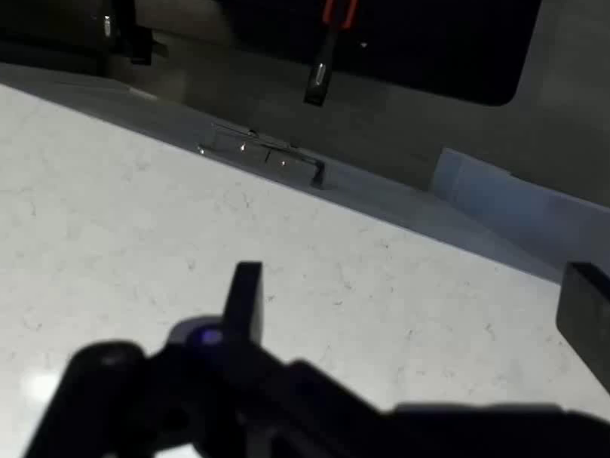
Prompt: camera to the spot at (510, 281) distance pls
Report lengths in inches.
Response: 20.1

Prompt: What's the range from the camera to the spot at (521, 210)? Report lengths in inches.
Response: 30.4

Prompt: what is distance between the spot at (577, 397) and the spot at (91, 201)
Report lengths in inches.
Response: 19.4

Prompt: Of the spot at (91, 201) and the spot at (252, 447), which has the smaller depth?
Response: spot at (252, 447)

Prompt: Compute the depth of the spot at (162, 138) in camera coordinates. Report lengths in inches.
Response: 19.3

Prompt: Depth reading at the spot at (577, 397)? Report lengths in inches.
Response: 21.2

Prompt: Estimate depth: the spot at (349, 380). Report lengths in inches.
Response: 20.8

